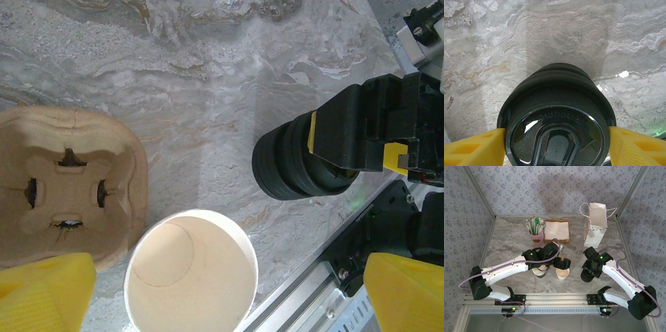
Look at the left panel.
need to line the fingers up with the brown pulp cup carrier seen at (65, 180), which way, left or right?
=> Left.
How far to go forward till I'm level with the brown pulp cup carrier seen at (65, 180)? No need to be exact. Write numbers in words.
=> Eleven centimetres.
